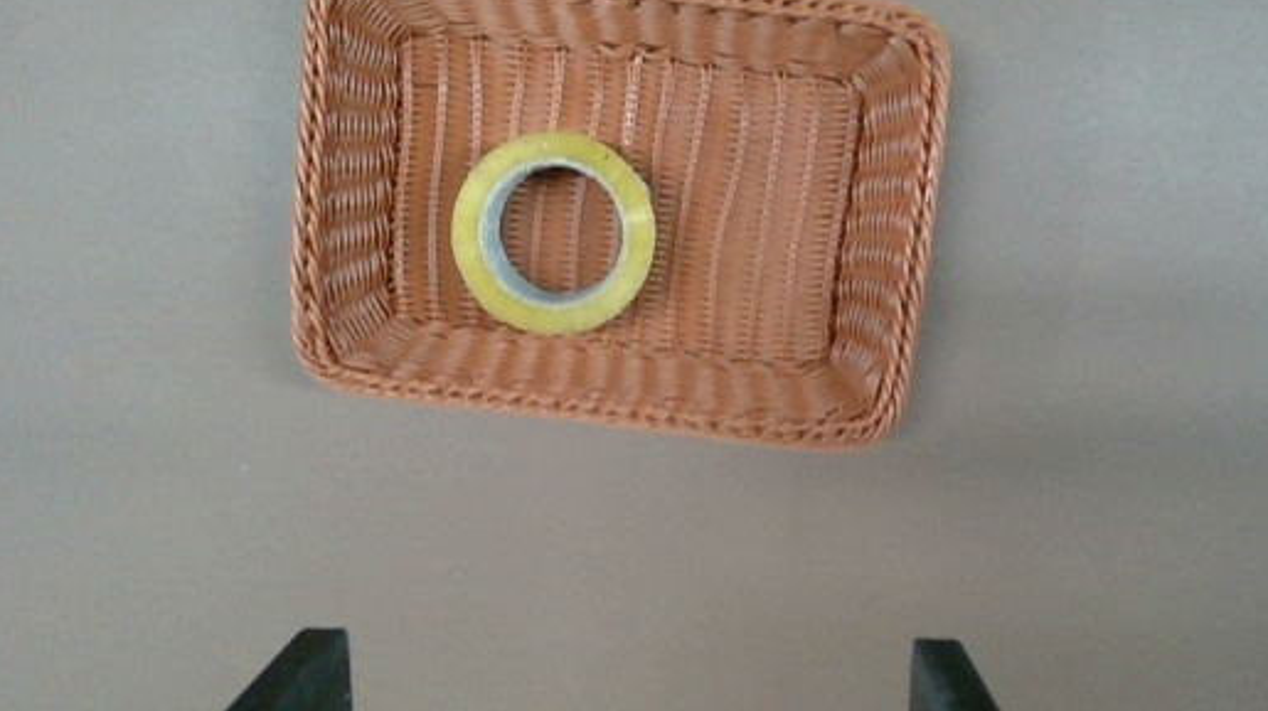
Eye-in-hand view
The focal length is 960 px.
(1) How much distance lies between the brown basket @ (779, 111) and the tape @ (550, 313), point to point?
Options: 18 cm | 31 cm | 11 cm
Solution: 18 cm
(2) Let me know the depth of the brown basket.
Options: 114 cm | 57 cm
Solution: 57 cm
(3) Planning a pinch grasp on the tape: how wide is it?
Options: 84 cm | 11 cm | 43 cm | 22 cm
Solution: 11 cm
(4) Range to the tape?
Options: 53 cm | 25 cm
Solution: 53 cm
